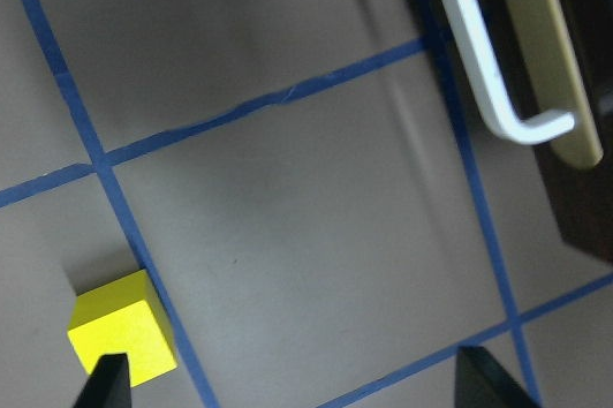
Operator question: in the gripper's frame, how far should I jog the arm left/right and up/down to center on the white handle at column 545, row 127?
right: 13.2 cm; up: 6.7 cm
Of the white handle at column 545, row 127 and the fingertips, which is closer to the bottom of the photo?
the fingertips
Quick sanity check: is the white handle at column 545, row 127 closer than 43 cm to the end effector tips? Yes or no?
yes
